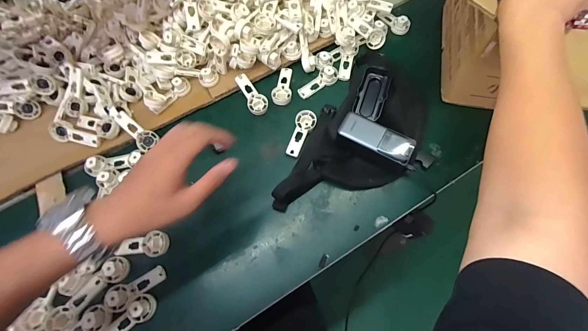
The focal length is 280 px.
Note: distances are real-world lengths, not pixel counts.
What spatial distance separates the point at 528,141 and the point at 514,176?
38 millimetres

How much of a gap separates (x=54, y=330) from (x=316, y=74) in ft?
2.089

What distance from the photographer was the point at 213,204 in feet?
1.658

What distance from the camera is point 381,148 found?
1.576 ft

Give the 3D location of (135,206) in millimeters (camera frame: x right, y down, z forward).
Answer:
(-157, 41, 278)

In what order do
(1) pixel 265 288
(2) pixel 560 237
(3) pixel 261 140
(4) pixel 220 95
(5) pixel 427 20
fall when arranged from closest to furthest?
(2) pixel 560 237 < (1) pixel 265 288 < (3) pixel 261 140 < (4) pixel 220 95 < (5) pixel 427 20

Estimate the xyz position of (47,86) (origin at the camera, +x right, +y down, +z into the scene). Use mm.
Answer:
(-488, -156, 557)

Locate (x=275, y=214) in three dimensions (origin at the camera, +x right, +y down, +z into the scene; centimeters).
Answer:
(-3.4, 8.8, 50.6)

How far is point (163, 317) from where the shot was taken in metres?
0.445

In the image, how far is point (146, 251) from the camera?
46.4cm

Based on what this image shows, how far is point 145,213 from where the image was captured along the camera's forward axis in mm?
285

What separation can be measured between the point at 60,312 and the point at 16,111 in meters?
0.391

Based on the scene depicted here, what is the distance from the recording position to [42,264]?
26.1 cm

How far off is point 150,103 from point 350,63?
41.7 centimetres

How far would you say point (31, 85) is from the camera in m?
0.537

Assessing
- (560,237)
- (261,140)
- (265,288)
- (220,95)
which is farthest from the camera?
(220,95)

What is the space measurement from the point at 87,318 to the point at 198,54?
1.665ft

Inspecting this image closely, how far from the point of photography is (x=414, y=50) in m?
0.613

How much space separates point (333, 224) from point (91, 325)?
405 millimetres

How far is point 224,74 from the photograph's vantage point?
0.598 m

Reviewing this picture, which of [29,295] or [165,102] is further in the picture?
[165,102]

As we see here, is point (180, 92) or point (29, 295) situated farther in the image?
point (180, 92)

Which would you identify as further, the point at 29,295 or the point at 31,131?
the point at 31,131
